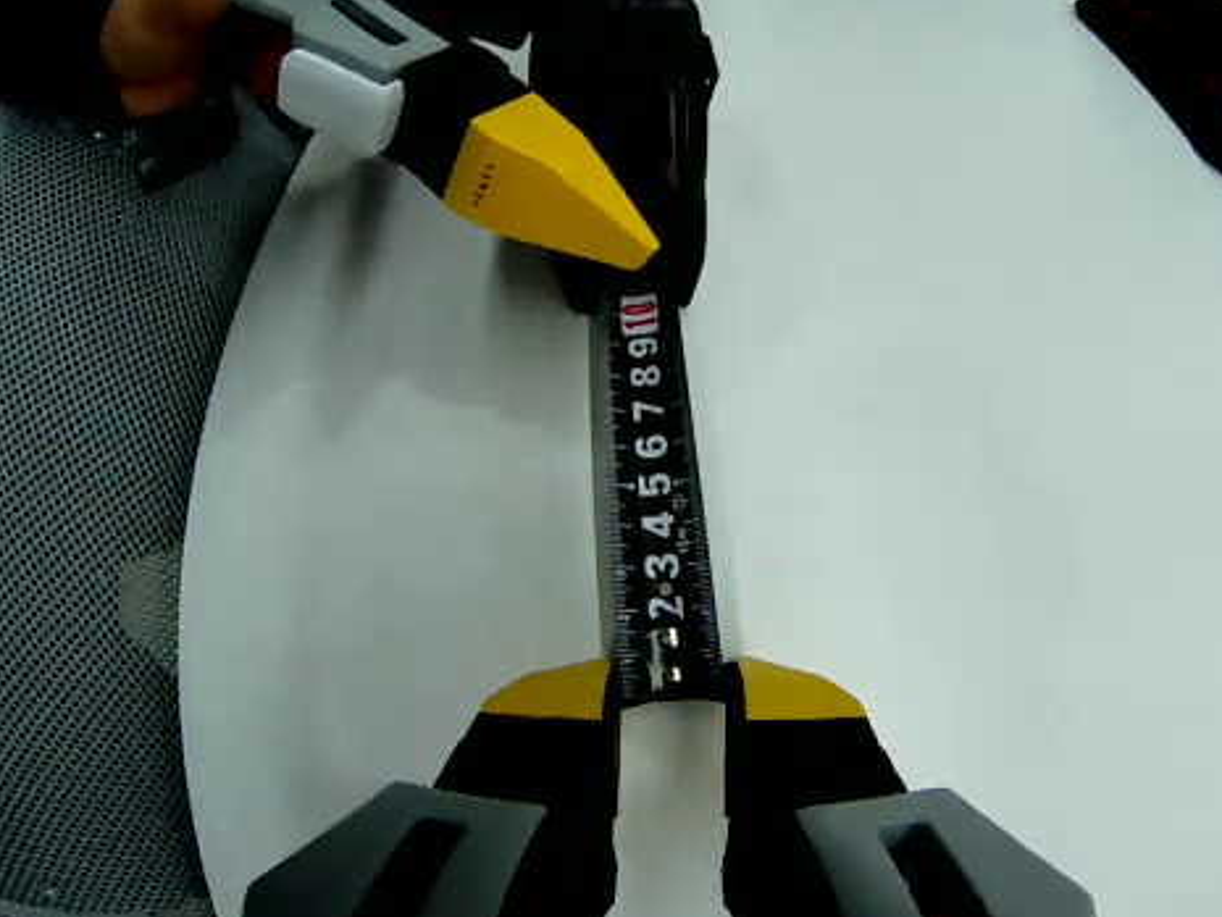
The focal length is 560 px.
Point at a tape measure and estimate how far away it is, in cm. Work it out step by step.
Position in the image: (653, 524)
Edge pixels: (599, 502), (701, 491)
Apparent size = √((701 - 599)² + (502 - 491)²) = 103 px
Actual size ≈ 2.3 cm
Distance = focal length × actual size / apparent size = 560 × 2.3 / 103 = 12.5 cm
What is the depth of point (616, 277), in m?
0.155
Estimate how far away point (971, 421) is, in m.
0.151
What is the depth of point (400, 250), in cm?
18.2
